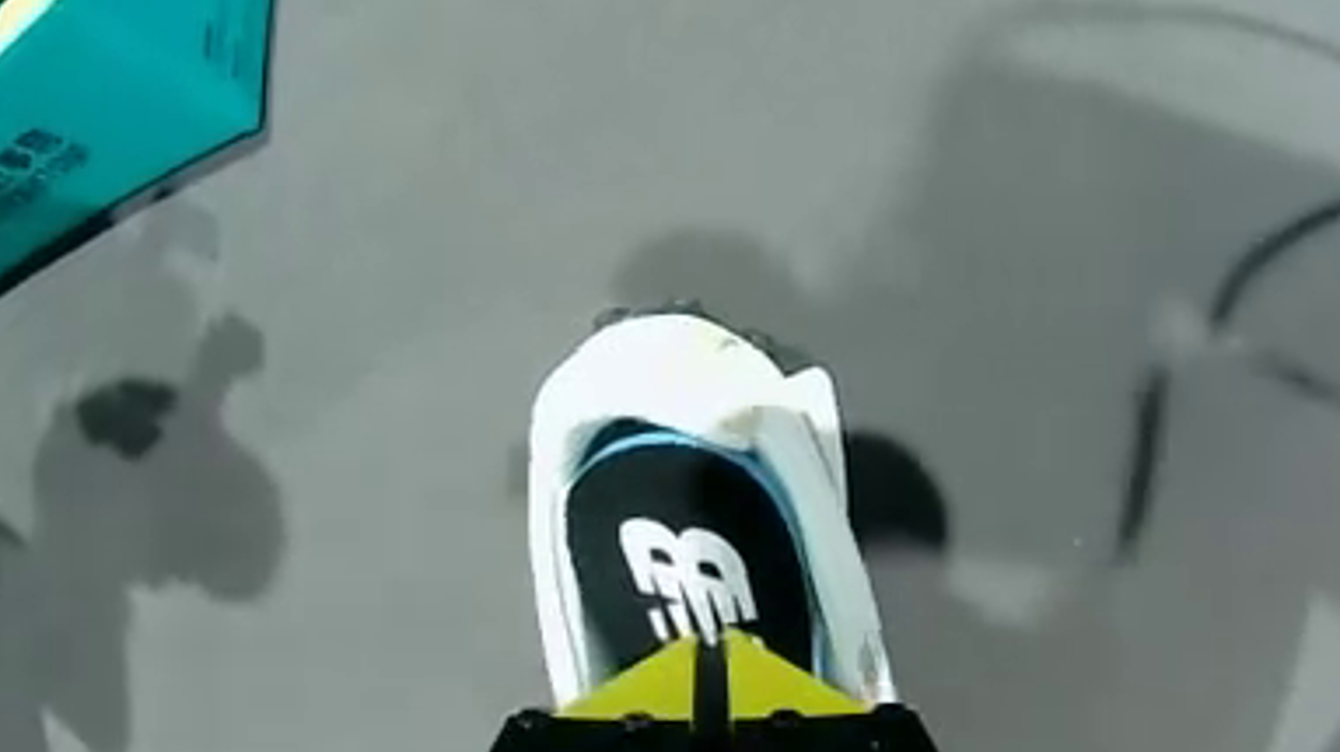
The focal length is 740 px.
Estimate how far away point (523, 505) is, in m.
0.266
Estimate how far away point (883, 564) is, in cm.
25.0
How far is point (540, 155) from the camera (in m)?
0.280
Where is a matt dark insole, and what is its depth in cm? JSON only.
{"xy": [683, 547], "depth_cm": 17.7}
